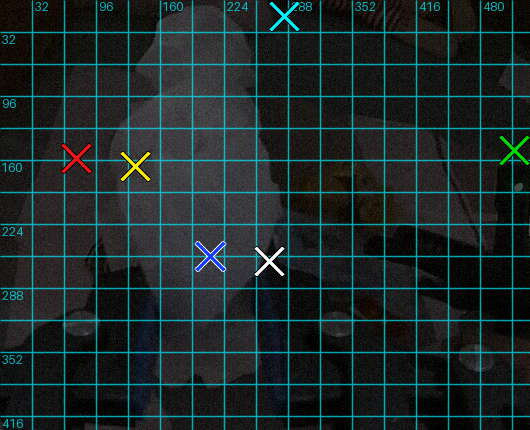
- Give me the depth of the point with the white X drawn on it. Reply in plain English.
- Its depth is about 10.8 cm.
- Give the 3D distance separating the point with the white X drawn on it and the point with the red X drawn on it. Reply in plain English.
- Roughly 40.6 cm.
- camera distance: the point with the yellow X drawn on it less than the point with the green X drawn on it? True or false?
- true
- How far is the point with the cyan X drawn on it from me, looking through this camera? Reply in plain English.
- That's 93.9 cm.
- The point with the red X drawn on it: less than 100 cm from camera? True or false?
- true
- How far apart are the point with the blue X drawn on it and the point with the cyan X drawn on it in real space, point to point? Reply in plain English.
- About 94.9 cm apart.
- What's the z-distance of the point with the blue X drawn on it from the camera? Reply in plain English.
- Approximately 9.8 cm.
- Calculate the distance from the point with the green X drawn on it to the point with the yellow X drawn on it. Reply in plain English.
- About 89.1 cm, straight-line.
